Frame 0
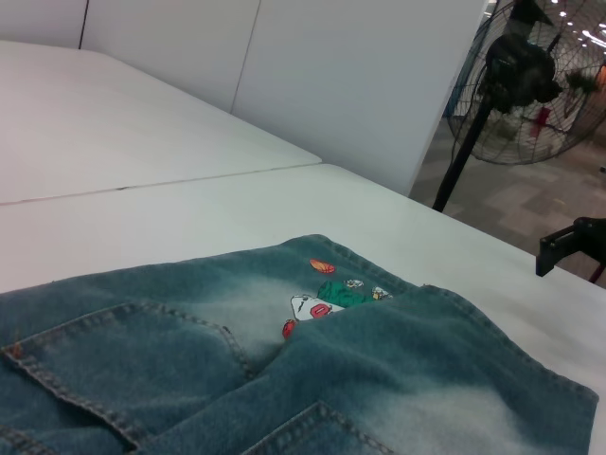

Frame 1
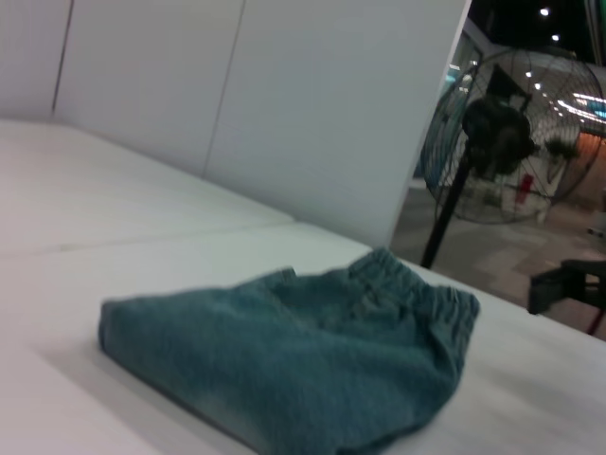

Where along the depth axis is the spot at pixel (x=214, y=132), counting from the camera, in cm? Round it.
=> 107 centimeters.
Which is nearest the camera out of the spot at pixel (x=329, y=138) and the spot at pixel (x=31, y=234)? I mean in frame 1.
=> The spot at pixel (x=31, y=234).
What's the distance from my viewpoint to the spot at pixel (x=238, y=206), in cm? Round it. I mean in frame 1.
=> 92 centimeters.
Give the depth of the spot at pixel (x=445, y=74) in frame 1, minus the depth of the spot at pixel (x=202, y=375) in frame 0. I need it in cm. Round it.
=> 53 centimeters.
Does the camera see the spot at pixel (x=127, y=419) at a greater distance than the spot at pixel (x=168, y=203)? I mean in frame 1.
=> No.
